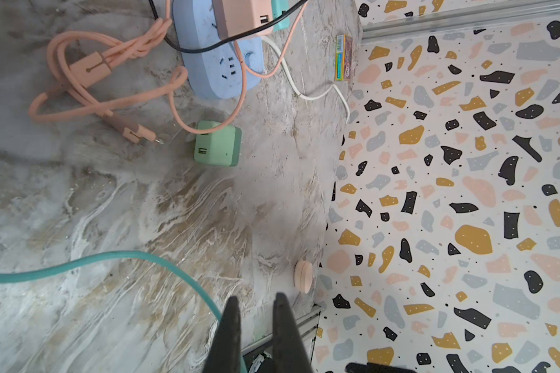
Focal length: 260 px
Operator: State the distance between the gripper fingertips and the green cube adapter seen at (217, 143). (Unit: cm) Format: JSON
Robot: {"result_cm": 18.4}
